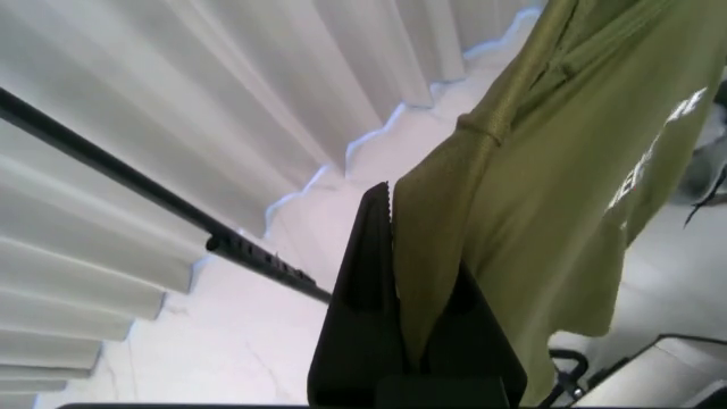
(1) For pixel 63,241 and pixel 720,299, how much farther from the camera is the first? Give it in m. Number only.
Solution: 0.23
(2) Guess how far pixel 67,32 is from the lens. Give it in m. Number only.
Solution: 0.81
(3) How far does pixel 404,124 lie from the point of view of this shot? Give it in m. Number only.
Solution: 1.46
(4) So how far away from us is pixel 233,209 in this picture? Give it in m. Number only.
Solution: 1.35
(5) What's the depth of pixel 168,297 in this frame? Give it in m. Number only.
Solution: 1.50
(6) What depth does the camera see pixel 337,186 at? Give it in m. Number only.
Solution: 1.45
